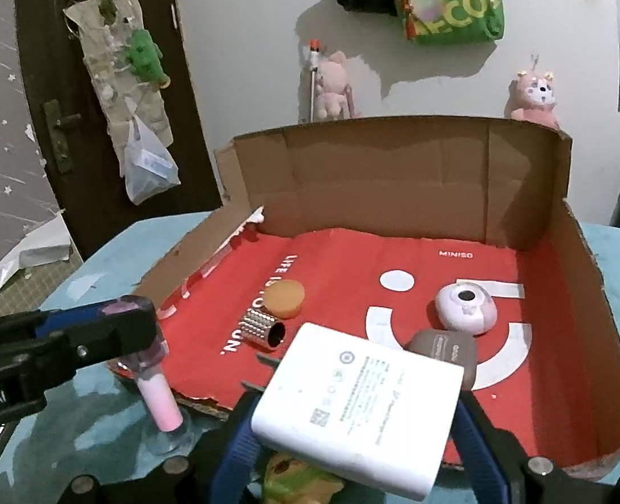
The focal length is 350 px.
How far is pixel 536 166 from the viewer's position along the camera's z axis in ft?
0.897

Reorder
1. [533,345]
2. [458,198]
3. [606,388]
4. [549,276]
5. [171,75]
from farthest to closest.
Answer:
[171,75]
[458,198]
[549,276]
[533,345]
[606,388]

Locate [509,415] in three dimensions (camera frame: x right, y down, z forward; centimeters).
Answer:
(12.5, 10.0, 17.5)

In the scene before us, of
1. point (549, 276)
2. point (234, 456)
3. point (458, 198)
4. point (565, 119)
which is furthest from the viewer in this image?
point (565, 119)

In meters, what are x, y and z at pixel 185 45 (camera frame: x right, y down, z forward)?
(-0.601, -0.973, 1.339)

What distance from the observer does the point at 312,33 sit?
1.146 meters

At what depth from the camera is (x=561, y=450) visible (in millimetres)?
136

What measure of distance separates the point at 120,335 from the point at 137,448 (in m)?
0.145

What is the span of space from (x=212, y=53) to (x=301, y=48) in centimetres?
42.8

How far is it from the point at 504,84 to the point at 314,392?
1273mm

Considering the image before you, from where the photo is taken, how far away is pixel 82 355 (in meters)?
0.113

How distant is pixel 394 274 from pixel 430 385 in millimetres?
236

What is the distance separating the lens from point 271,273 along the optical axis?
360 mm

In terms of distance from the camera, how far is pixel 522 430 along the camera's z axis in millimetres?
163

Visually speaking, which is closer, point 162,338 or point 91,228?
point 162,338

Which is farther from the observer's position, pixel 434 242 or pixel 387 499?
pixel 434 242

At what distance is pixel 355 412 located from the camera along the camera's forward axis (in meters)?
0.091

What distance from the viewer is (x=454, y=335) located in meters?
0.219

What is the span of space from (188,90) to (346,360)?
164.6 centimetres

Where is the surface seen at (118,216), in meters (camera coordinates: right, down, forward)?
(-0.720, -0.158, 1.161)

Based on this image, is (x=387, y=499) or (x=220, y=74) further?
(x=220, y=74)

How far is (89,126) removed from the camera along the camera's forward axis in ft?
3.292

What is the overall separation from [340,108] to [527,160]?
101.8 centimetres
